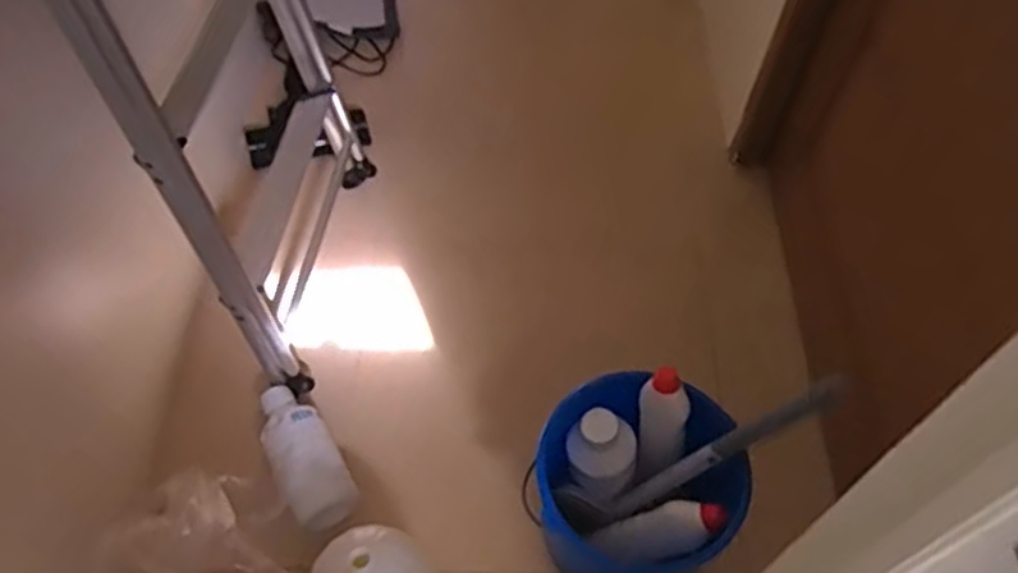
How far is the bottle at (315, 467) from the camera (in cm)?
120.5
